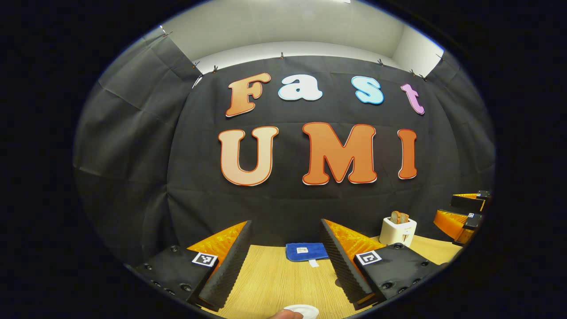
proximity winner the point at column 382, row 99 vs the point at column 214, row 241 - The point at column 214, row 241.
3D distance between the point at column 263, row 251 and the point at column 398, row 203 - 74.5 centimetres.
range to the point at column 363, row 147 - 57.6 centimetres.
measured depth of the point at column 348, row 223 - 55.5 centimetres.
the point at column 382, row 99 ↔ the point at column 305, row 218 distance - 88.4 centimetres.
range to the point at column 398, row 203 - 51.8 centimetres.
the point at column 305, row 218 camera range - 61.3 centimetres.
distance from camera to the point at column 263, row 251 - 58.5 centimetres.
